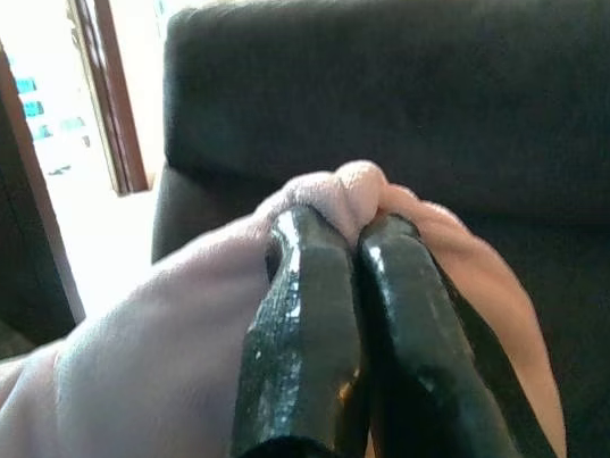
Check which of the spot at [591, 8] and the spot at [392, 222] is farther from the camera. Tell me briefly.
My answer is the spot at [591, 8].
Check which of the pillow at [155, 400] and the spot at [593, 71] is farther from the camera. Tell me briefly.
My answer is the spot at [593, 71].
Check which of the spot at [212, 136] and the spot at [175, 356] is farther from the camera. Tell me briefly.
My answer is the spot at [212, 136].
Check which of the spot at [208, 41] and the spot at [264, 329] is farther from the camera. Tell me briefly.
My answer is the spot at [208, 41].
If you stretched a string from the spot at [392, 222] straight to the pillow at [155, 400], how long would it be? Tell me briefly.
Straight line: 57 millimetres.
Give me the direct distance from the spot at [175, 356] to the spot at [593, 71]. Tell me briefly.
Around 368 millimetres, point to point.
